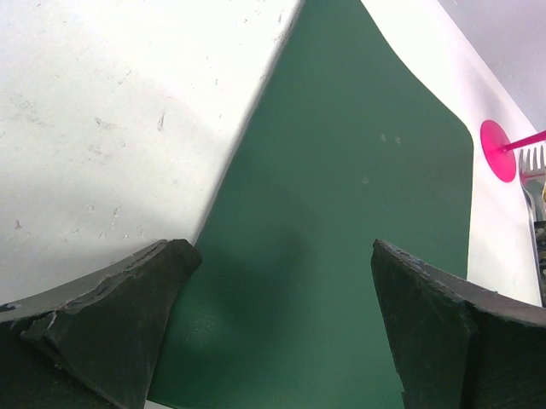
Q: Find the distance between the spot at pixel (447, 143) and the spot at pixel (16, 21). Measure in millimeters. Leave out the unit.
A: 319
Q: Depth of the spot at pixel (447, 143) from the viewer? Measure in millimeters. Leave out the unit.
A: 308
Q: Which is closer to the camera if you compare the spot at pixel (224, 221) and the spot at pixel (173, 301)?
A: spot at pixel (173, 301)
